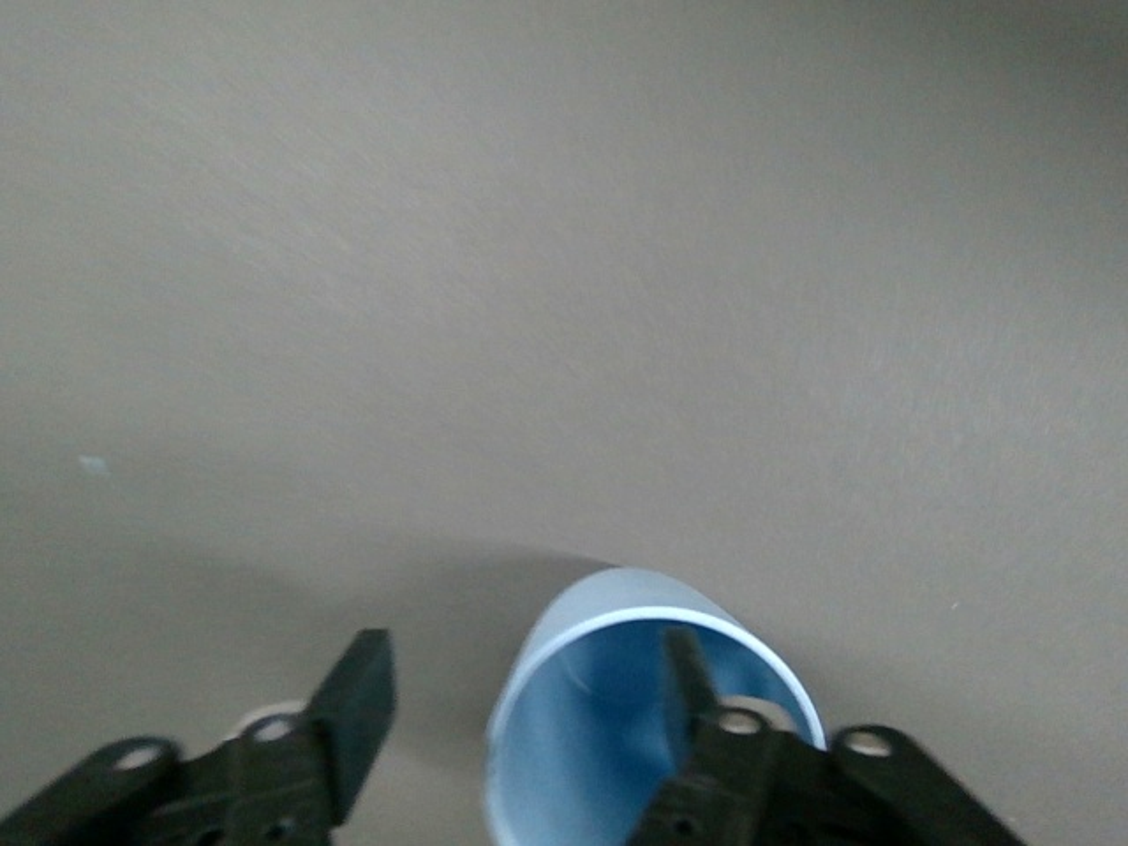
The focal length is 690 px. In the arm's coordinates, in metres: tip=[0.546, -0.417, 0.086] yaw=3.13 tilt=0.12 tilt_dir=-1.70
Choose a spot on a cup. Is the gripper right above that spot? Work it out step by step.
Cup: at (610, 645)
Where the gripper would land: (529, 670)
Gap right in the image ≈ 0.026 m
Gap up in the image ≈ -0.017 m, after correcting for the viewing angle (in raw pixels, the point is above the landing spot)
Image right, in the arm's axes = (cos(yaw), sin(yaw)) = (cos(3.13), sin(3.13)) = (-1.000, 0.012)
Image up, in the arm's axes = (-sin(yaw), cos(yaw)) = (-0.012, -1.000)
Move = gap right × image right + gap up × image up = 0.026 × (-1.000, 0.012) + (-0.017) × (-0.012, -1.000) = (-0.026, 0.017) m
New position = tip + move = (0.546, -0.417) + (-0.026, 0.017) = (0.520, -0.400) m
Length of the move = √((-0.026)² + 0.017²) = 0.031 m
Lined up (within 0.02 m)? 0.031 ≥ 0.02, so no
